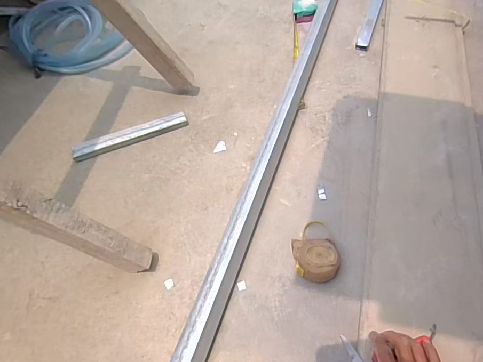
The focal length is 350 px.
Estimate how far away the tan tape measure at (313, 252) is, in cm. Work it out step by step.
Edge pixels: (316, 220), (316, 283)
Physical span ≈ 11.1 cm
Span in pixels = 283 − 220 = 63 px
Depth = focal length × physical span ÷ span in pixels = 350 × 11.1 ÷ 63 = 61.7 cm
